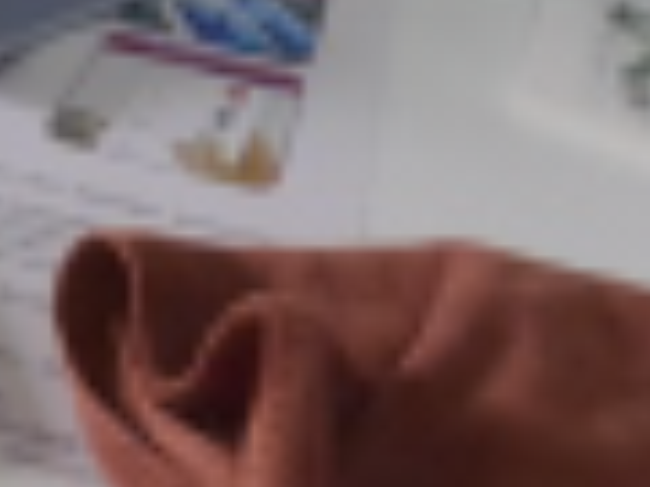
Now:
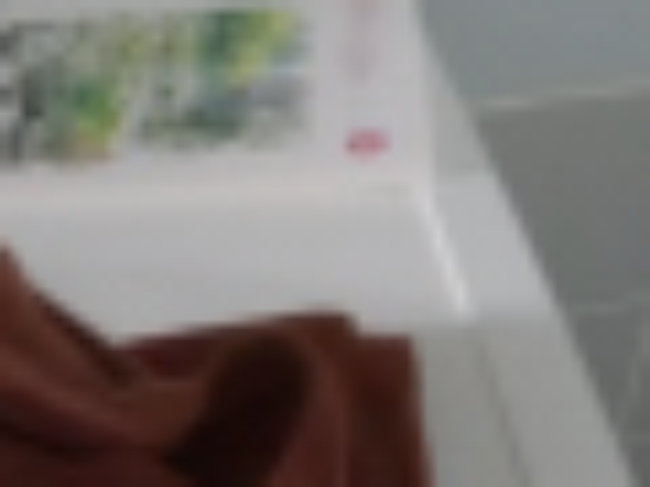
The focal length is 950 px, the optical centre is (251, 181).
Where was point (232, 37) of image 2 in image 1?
out of view
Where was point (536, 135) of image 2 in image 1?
out of view
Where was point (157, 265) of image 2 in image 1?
out of view
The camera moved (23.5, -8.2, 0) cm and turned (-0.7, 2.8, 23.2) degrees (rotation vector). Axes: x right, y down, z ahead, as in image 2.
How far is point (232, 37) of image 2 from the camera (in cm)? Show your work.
Same point in image 1: out of view, so can't triangulate
Depth ~ 42.6 cm
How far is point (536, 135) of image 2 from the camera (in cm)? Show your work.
Same point in image 1: out of view, so can't triangulate
Depth ~ 60.2 cm
